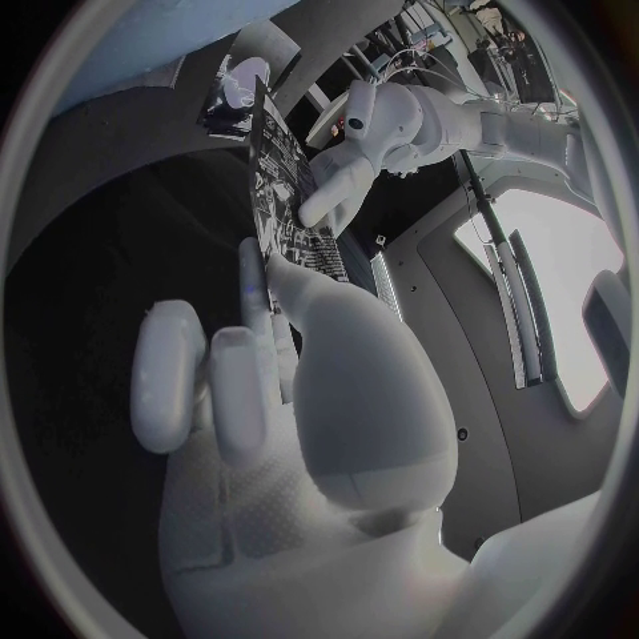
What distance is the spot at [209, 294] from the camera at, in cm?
Roughly 53.0 centimeters from the viewpoint.
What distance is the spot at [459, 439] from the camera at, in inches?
Looks like 36.6 inches.
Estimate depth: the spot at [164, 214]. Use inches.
Approximately 18.6 inches.
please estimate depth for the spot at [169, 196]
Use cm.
The camera is 50.9 centimeters from the spot at [169, 196].
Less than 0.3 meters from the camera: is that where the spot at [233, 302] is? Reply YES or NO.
NO.
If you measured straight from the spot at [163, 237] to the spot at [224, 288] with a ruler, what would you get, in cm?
It comes to 26.6 centimeters.
